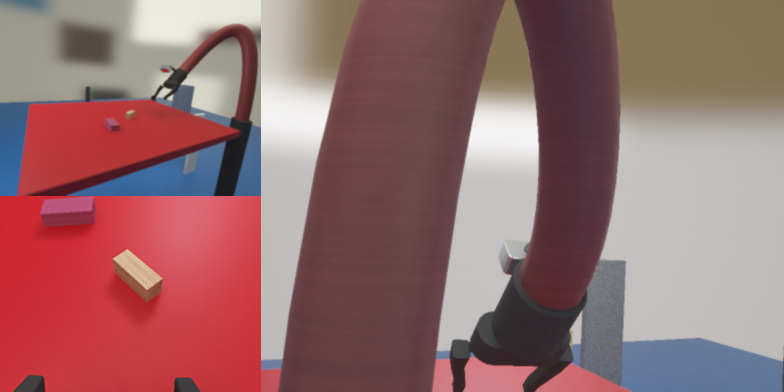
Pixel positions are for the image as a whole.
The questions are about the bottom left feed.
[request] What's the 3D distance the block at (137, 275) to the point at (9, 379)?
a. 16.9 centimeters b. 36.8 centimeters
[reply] a.
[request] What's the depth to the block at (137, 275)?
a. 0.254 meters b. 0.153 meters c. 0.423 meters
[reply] a.
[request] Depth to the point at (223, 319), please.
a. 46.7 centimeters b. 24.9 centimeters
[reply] b.
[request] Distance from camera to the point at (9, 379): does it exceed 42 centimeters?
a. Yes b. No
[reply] b.
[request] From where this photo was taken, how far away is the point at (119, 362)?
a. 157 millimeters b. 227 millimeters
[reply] b.
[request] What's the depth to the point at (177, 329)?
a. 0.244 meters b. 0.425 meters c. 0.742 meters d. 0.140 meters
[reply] a.
